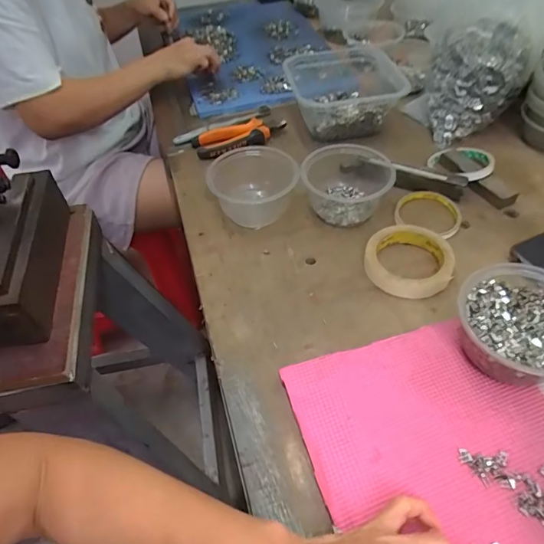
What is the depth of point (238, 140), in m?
0.676
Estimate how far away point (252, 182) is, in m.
0.541
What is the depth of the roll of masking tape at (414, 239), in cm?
50.3
